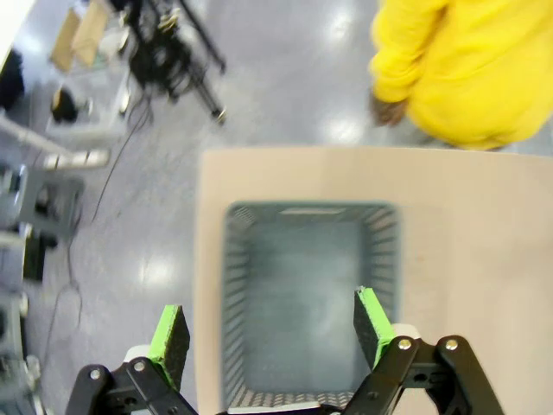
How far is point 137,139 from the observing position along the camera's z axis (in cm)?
153.2

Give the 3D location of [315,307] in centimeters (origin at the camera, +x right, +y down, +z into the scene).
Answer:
(6.5, 15.2, 47.6)

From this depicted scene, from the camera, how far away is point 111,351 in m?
1.364

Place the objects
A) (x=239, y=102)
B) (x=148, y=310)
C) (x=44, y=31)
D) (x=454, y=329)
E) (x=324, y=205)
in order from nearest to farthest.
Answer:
(x=324, y=205) < (x=454, y=329) < (x=148, y=310) < (x=239, y=102) < (x=44, y=31)

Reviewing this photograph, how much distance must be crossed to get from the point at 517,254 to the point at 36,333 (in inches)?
88.61

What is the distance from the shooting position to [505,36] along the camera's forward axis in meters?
0.313

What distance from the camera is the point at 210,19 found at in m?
1.603

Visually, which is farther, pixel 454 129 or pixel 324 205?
pixel 454 129

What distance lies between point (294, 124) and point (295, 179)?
1009mm

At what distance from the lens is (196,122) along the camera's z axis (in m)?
1.508

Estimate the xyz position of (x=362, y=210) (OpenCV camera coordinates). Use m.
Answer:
(0.115, 0.000, 0.401)

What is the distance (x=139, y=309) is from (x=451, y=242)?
1.397 meters

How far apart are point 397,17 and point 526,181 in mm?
397

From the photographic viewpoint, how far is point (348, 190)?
1.652ft

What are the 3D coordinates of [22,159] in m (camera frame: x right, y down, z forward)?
(-1.773, -0.359, 1.661)

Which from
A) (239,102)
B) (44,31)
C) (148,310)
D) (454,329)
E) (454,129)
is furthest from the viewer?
(44,31)

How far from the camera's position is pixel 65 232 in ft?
4.599

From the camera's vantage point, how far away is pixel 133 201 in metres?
1.479

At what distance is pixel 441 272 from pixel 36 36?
3.214 m

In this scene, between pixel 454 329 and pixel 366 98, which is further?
pixel 366 98

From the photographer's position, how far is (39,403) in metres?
1.325

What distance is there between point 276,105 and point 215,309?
47.38 inches

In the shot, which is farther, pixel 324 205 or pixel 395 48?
pixel 395 48
